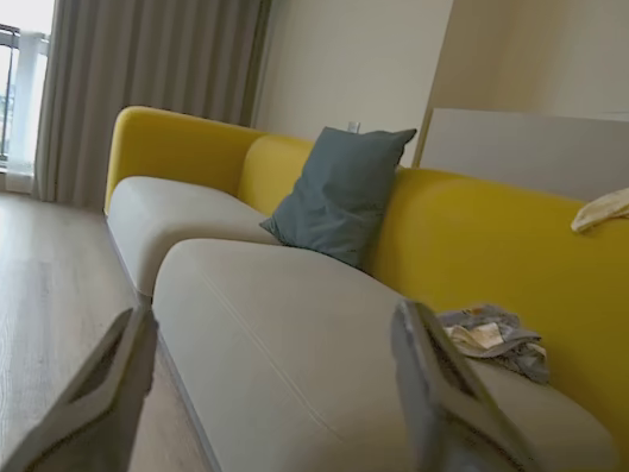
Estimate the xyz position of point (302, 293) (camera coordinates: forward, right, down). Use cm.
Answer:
(125.3, -2.6, 12.1)

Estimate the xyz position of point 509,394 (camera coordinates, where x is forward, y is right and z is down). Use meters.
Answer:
(0.921, 0.291, 0.238)

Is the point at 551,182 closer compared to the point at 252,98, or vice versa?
the point at 551,182

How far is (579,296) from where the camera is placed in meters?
1.075

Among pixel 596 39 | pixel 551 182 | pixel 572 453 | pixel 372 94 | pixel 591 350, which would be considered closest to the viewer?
pixel 572 453

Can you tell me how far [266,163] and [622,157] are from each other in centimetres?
143.9

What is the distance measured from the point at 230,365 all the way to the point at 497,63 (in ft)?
5.669

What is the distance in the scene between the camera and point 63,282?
1.993m

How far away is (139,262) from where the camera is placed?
1.754 meters

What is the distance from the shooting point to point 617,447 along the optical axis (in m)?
0.928

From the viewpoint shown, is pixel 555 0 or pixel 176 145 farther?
pixel 176 145

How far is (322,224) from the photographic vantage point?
1678mm

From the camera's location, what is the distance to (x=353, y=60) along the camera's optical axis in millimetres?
2702

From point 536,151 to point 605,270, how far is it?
604 mm

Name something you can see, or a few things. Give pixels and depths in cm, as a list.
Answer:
- yellow-backed sofa (578, 297): 107.8 cm
- blue cushion (343, 190): 167.3 cm

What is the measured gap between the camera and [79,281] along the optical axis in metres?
2.051

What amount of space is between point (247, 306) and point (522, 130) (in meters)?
0.958

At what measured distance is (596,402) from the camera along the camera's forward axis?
991 millimetres
